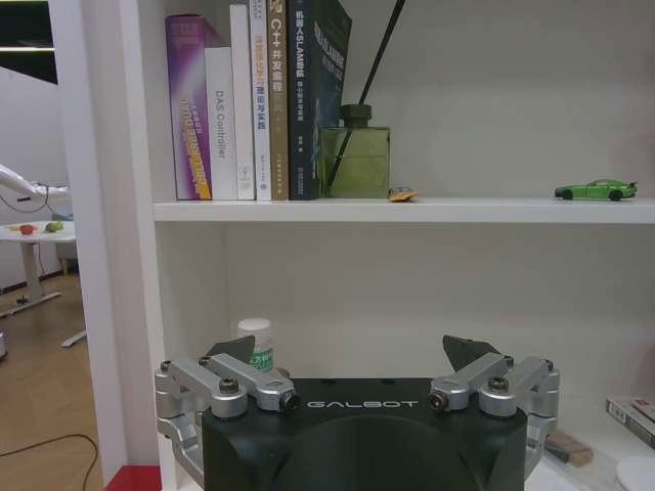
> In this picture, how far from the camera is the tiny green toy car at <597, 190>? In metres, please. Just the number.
0.47
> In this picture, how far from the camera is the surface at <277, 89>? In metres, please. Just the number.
0.44
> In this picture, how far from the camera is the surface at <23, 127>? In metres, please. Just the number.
3.85
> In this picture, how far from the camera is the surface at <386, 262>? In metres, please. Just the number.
0.66
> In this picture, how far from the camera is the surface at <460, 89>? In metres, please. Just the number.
0.61
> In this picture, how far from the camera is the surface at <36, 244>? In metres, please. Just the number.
3.91
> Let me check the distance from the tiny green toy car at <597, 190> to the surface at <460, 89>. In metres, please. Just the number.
0.25
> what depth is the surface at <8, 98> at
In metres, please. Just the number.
3.72
